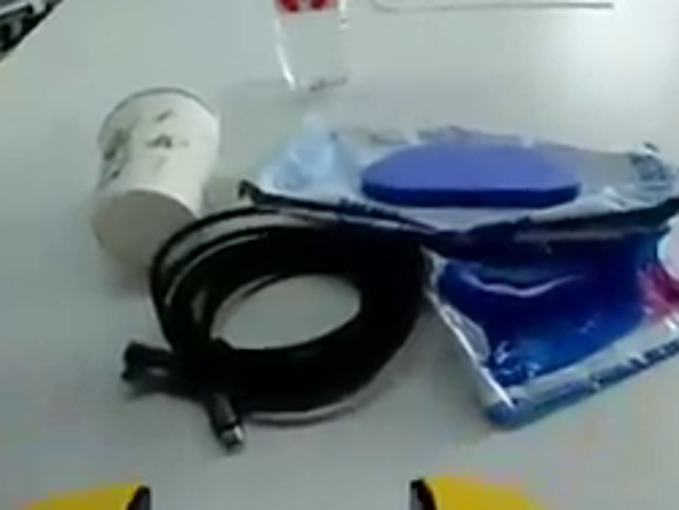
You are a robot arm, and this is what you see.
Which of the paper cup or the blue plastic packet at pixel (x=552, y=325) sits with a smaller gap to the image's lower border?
The blue plastic packet.
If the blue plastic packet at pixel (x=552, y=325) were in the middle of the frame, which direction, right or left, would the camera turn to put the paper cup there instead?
Left.
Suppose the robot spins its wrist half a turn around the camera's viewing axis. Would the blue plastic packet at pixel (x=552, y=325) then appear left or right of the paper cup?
Left.
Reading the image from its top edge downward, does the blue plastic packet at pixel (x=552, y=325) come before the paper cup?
No.
